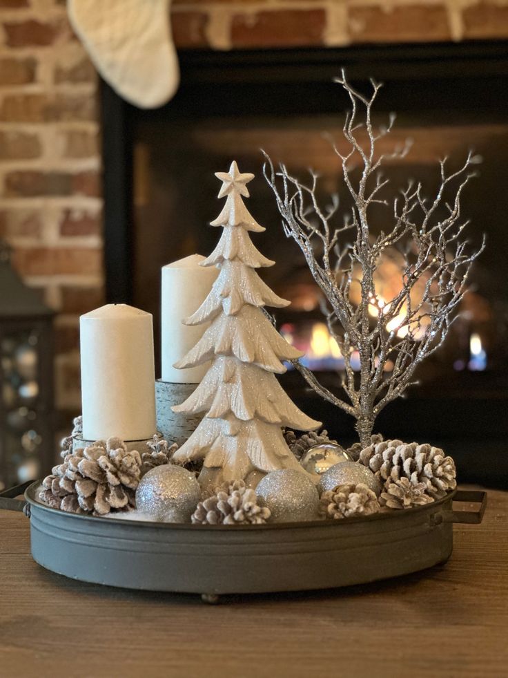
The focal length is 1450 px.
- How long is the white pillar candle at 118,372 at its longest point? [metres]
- 0.14 m
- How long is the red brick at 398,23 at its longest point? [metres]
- 0.19 m
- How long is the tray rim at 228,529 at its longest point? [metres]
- 0.40 m
